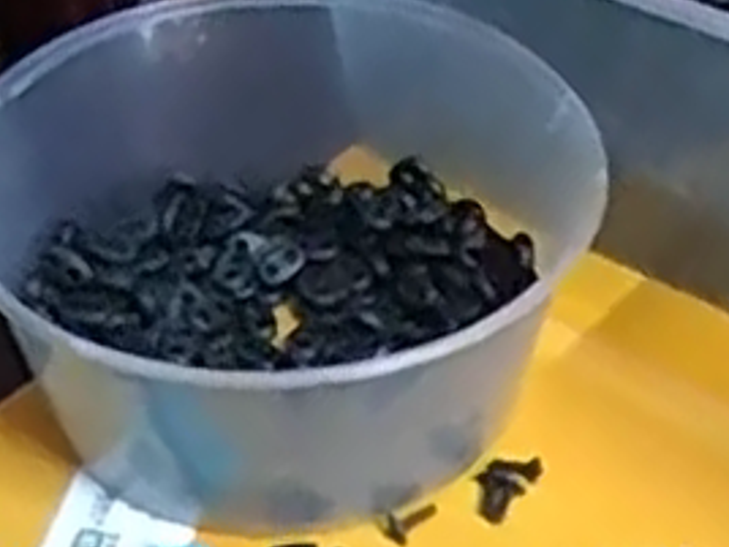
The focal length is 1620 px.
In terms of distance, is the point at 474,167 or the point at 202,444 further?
the point at 474,167

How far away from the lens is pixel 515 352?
1.893 feet

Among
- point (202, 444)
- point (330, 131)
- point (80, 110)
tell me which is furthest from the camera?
point (330, 131)

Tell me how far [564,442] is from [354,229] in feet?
0.427

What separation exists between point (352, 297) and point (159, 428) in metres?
0.118

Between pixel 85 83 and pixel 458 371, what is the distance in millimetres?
185

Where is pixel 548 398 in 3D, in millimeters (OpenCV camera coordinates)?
(69, 47, 607)

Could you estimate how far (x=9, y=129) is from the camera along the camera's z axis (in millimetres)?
604

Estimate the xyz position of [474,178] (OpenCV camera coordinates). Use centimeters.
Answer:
(4.5, -3.9, 65.7)

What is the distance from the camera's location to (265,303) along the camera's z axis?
0.644 m

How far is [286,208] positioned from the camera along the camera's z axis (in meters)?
0.680

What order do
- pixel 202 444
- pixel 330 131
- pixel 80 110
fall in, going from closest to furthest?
pixel 202 444
pixel 80 110
pixel 330 131

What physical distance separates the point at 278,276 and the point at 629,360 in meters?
0.144

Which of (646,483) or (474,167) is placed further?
(474,167)

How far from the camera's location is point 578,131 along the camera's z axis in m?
0.600

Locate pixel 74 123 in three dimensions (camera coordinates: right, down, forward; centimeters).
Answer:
(-11.0, -5.7, 62.3)

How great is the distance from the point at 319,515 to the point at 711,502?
0.142 metres

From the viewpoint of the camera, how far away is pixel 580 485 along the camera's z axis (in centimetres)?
58.2

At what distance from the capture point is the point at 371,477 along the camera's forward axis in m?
0.563

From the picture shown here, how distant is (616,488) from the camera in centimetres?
58.2

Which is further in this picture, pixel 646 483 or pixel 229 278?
pixel 229 278

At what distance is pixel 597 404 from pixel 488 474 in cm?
5.7

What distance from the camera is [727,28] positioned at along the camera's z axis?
1.832ft
